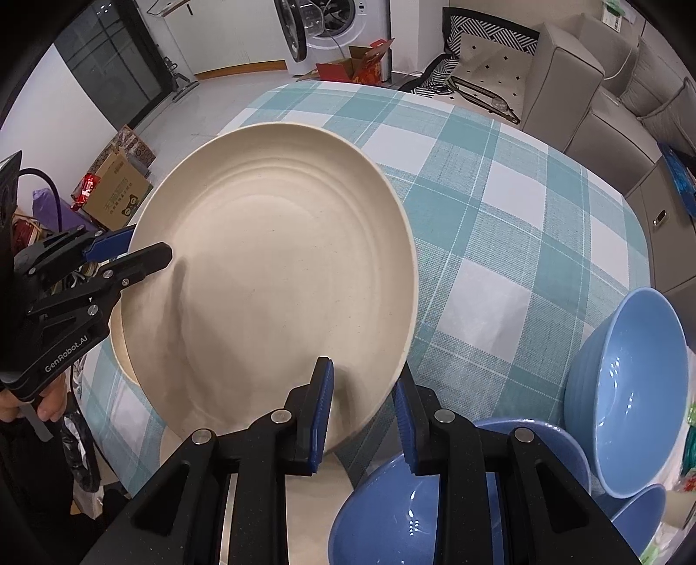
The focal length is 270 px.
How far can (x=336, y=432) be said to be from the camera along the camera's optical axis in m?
0.118

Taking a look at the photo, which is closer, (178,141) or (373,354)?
(373,354)

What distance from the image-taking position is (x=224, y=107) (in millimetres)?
1121

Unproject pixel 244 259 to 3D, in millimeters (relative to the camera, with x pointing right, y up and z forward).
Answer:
(-70, 25, 150)

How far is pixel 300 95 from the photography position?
337mm

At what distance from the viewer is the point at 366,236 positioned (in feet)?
0.448

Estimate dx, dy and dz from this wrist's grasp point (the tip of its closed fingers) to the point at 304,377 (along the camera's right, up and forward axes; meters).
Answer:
(-0.031, -0.004, 0.007)

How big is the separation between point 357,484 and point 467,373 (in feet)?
0.429

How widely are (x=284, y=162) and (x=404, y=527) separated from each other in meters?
0.282

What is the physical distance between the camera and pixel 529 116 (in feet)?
2.106

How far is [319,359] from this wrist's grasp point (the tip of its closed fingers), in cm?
2.4

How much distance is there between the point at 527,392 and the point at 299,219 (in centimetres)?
22.6

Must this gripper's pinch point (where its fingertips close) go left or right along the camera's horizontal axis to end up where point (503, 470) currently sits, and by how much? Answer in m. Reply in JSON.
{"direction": "right", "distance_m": 0.043}

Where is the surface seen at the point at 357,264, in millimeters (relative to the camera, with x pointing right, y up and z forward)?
(-2, 19, 138)

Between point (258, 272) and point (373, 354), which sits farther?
point (258, 272)

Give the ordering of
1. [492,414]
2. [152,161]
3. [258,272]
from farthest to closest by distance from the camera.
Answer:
[152,161]
[492,414]
[258,272]

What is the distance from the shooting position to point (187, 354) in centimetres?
15.0

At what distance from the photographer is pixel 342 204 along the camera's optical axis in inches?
5.59

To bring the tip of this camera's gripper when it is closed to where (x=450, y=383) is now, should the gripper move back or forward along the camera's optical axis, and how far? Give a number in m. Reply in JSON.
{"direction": "forward", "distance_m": 0.072}

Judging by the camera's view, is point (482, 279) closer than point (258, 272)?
No

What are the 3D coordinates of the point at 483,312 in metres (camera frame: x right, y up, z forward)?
(0.106, -0.010, 0.215)

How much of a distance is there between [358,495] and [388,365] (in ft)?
0.247

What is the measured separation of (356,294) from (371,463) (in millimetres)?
145

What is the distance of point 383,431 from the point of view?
0.640 ft

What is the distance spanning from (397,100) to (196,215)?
1.075ft

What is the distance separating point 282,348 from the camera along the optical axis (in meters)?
0.141

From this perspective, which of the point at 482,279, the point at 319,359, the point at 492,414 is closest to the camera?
the point at 319,359
